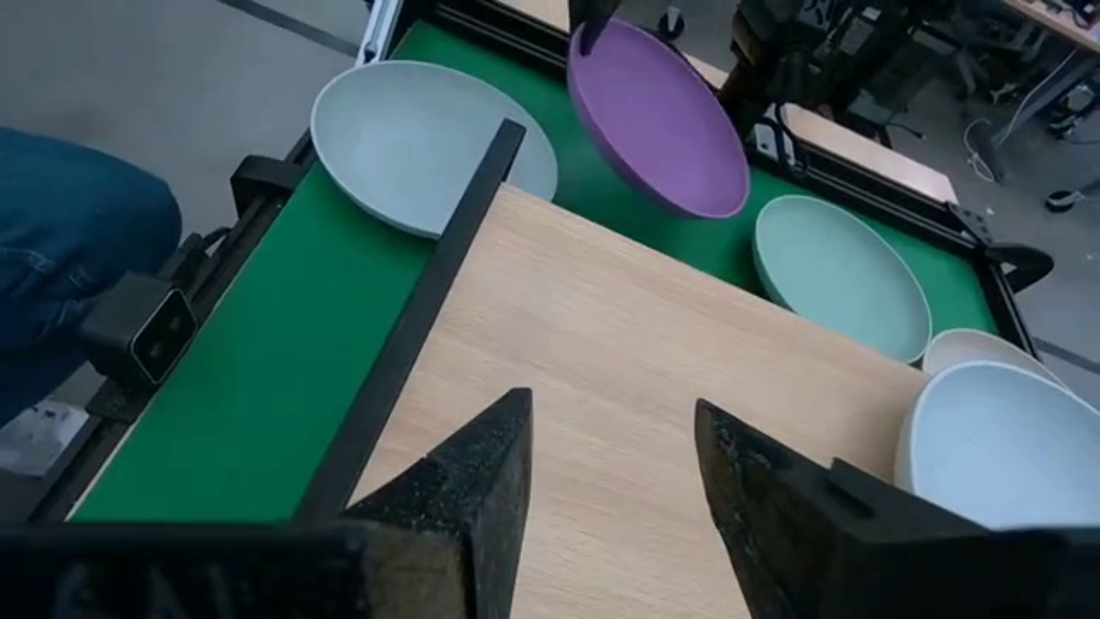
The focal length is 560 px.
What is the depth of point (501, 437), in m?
0.082
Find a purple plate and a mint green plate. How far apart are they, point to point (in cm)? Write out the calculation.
Purple plate: pixel (659, 126), depth: about 48.7 cm
Mint green plate: pixel (837, 277), depth: about 55.9 cm
Gap across the image: about 23.2 cm
Depth gap = 55.9 - 48.7 = 7.2 cm
Distance = sqrt(gap across the image^2 + depth gap^2) = sqrt(23.2^2 + 7.2^2) = 24.3 cm
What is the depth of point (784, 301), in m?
0.500
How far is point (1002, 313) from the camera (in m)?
0.625
